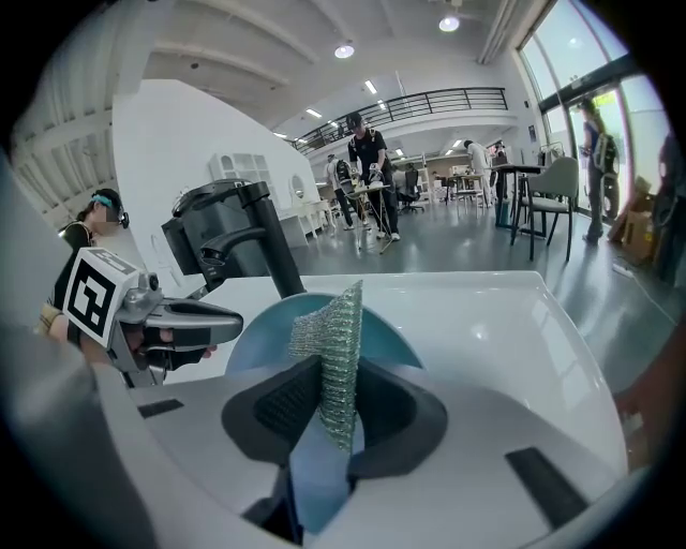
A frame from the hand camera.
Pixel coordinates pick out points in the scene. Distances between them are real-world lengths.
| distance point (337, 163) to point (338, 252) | 167.7 centimeters |
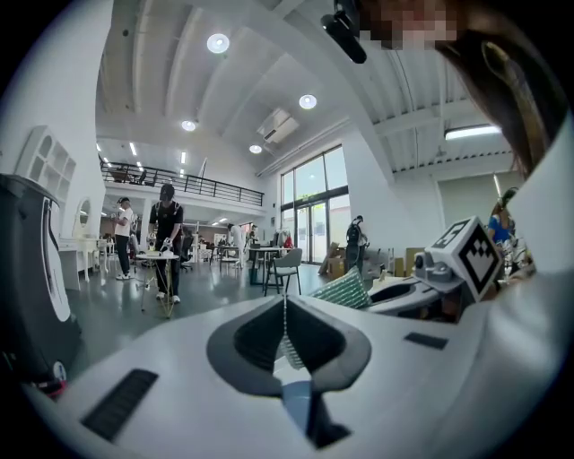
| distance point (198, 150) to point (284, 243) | 542.8 centimeters |
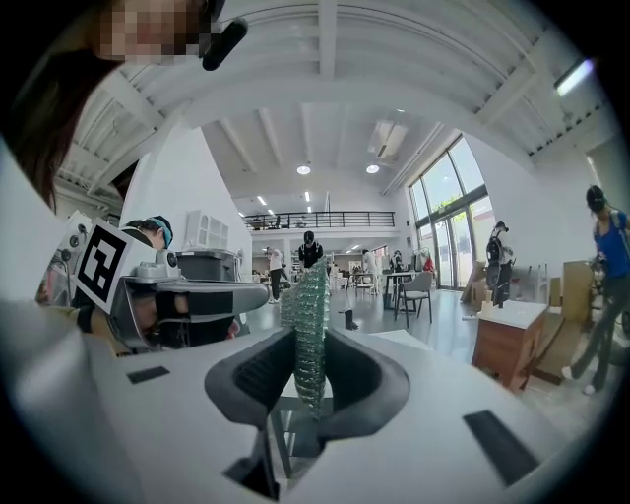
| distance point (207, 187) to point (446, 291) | 656.7 centimeters |
